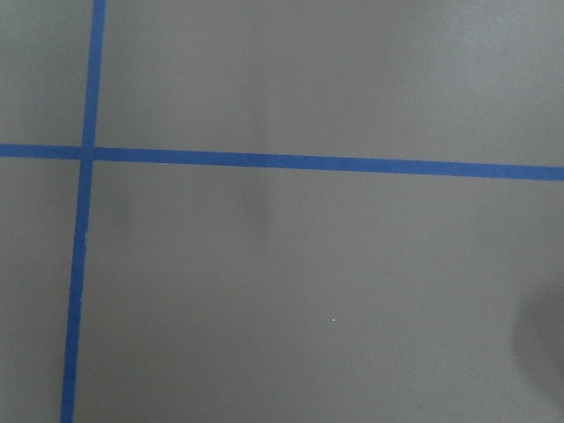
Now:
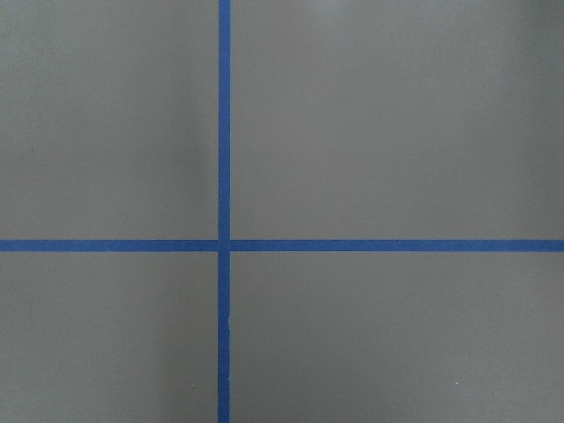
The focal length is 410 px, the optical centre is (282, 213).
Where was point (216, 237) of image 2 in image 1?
[79, 144]
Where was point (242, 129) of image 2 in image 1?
[117, 29]
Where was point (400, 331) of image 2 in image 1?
[274, 258]
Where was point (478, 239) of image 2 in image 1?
[367, 158]
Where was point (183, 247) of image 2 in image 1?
[45, 153]
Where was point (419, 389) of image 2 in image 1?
[291, 325]
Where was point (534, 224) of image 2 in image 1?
[433, 144]
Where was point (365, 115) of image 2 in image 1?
[250, 18]
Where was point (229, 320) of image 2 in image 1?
[88, 235]
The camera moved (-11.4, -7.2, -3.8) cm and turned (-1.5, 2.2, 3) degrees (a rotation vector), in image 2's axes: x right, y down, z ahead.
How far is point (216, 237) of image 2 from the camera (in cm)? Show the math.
In image 1: (79, 144)
Lens distortion: small
Without the rotation = (79, 144) rotated by (1.5, -2.2, -3) degrees = (54, 143)
Parallax in x = 54 − 216 = -162 px
Pixels from centre = 54 − 282 = -228 px
Depth = (focal length × move right − pixels from centre × move ahead) ÷ parallax = (410 × (-11.4) − (-228) × (-3.8)) ÷ (-162) = (-4674 − 866.4) ÷ (-162) = -5540.4 ÷ (-162) = 34.2 cm
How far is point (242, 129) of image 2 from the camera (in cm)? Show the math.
In image 1: (117, 29)
Lens distortion: small
Without the rotation = (117, 29) rotated by (1.5, -2.2, -3) degrees = (86, 22)
Parallax in x = 86 − 242 = -156 px
Pixels from centre = 86 − 282 = -196 px
Depth = (focal length × move right − pixels from centre × move ahead) ÷ parallax = (410 × (-11.4) − (-196) × (-3.8)) ÷ (-156) = (-4674 − 744.8) ÷ (-156) = -5418.8 ÷ (-156) = 34.7 cm
